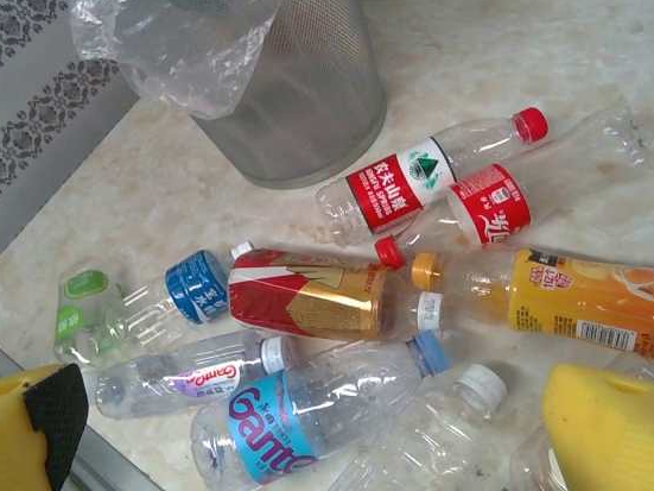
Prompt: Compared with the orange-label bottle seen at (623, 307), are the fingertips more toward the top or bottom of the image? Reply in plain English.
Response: The fingertips are closer to the bottom edge than the orange-label bottle seen at (623, 307).

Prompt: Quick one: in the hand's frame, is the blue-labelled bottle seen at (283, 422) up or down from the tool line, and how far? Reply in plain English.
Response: Approximately 20.0 centimetres down.

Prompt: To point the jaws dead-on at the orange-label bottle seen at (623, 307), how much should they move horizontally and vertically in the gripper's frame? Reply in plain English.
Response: Move the gripper 20.1 centimetres right and 11.2 centimetres down.

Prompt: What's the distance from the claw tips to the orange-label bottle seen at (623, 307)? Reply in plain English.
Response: 28.6 centimetres from the fingertips.

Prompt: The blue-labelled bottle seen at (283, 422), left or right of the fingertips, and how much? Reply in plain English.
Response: Probably 1.9 centimetres left.

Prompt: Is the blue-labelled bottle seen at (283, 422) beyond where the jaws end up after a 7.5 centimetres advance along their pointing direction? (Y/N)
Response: Y

